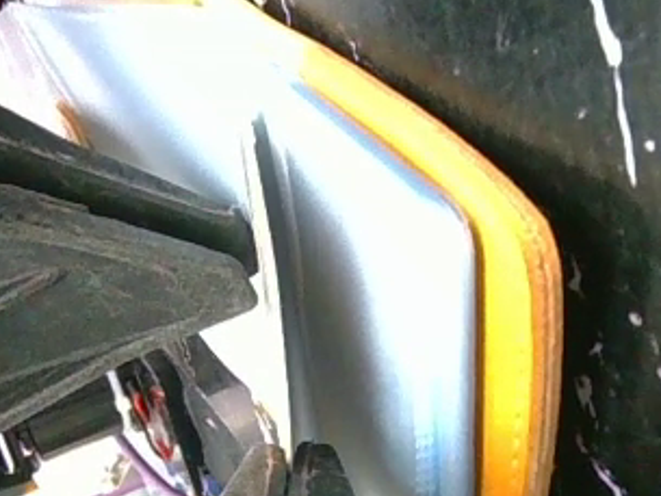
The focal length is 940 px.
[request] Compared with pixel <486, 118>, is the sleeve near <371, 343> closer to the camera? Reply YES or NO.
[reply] NO
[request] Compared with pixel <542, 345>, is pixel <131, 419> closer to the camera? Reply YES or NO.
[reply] NO
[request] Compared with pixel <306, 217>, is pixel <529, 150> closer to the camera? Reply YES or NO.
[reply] YES
